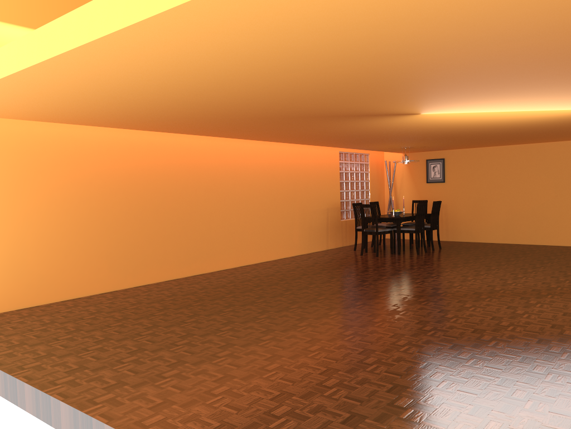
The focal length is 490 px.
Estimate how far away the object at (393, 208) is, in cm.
797.2
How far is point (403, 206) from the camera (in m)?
8.420
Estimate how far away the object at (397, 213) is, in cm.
823.1
